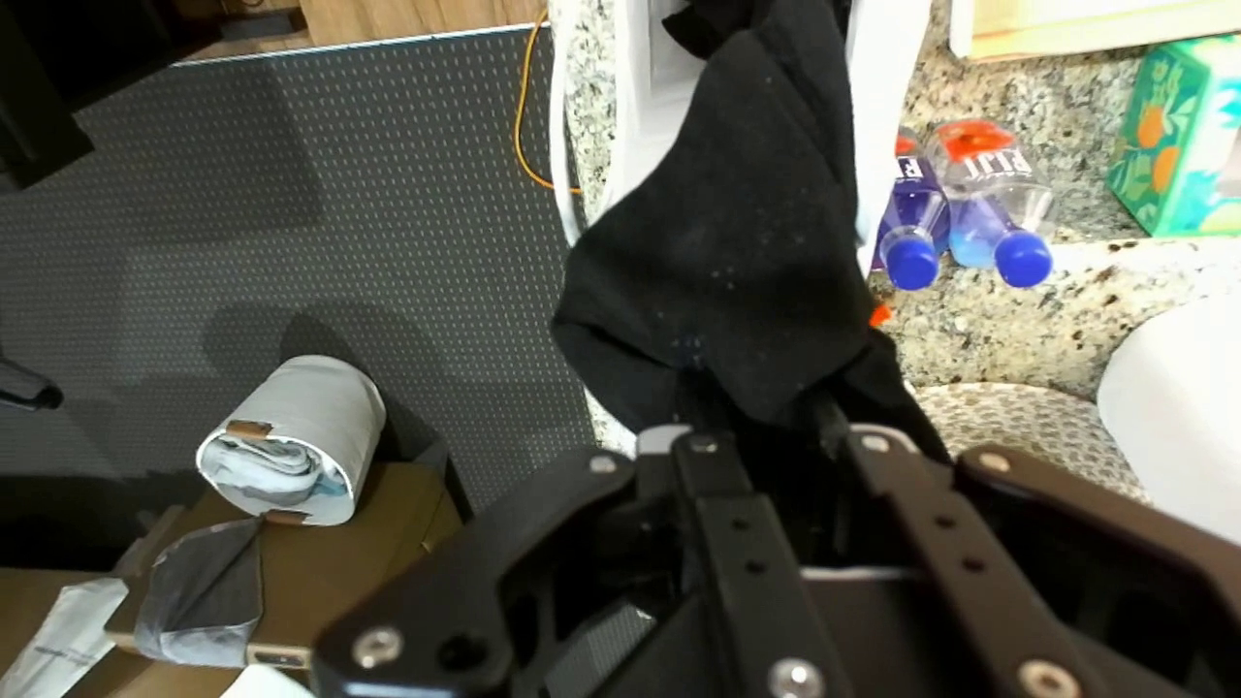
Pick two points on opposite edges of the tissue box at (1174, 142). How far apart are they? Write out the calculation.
Physical span ≈ 13.0 cm
Opposite edges: (1174, 43), (1174, 236)
Span in the image = 236 - 43 = 193 px
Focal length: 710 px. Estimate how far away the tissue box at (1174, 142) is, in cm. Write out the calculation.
Depth = focal length × physical span / span in the image = 710 × 13.0 / 193 = 47.8 cm
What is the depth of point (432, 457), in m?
2.19
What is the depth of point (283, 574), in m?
1.88
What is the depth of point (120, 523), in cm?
271.6
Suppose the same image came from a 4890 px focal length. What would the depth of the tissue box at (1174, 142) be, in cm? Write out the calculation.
Depth = focal length × physical span / span in the image = 4890 × 13.0 / 193 = 329.4 cm
